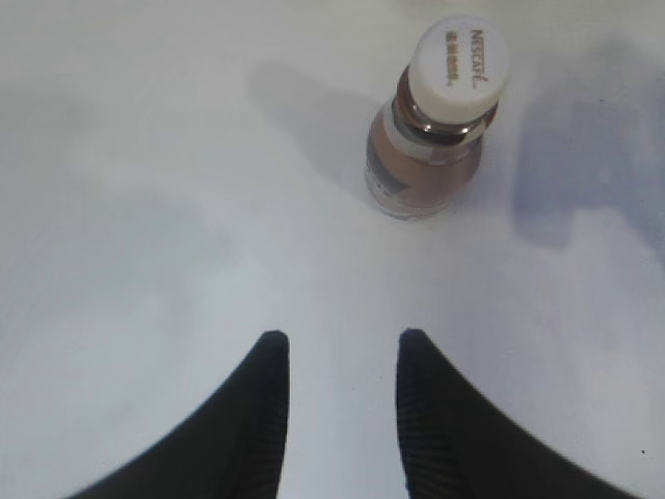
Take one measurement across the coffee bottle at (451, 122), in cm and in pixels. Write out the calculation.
Physical size ≈ 3.9 cm
Endpoints: (390, 102), (484, 134)
Apparent size = √((484 - 390)² + (134 - 102)²) = 99 px
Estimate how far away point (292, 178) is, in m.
0.33
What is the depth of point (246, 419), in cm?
8.1
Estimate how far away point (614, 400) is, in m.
0.30
